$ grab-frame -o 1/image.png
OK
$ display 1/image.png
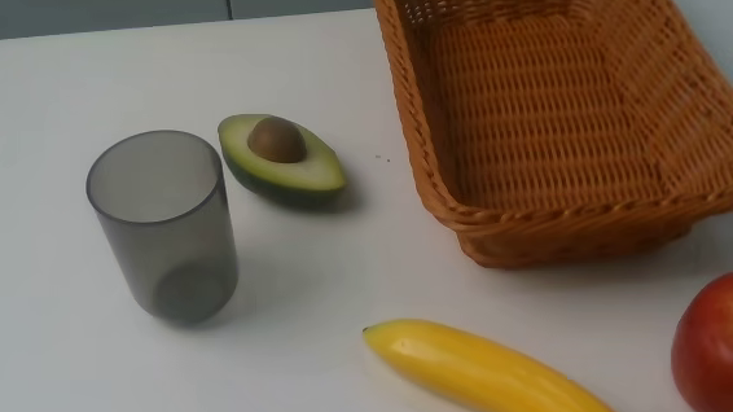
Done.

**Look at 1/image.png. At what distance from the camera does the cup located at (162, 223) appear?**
About 381 millimeters.

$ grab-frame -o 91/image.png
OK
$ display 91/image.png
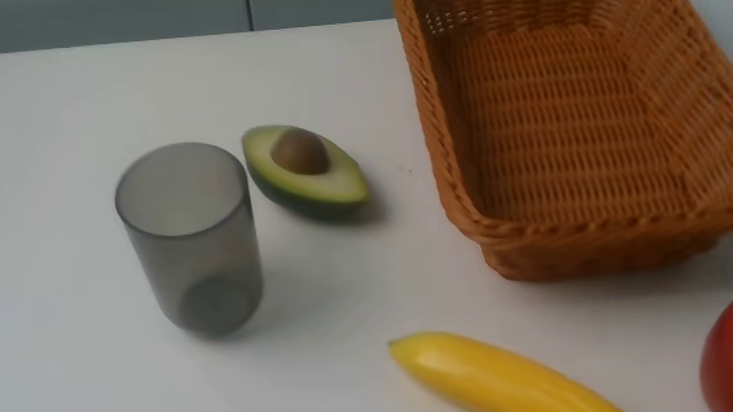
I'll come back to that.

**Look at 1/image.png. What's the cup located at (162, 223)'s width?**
About 64 millimeters.

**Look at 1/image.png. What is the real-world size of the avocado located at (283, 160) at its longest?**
About 88 millimeters.

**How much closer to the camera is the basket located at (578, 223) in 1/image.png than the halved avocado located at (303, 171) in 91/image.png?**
86 millimeters.

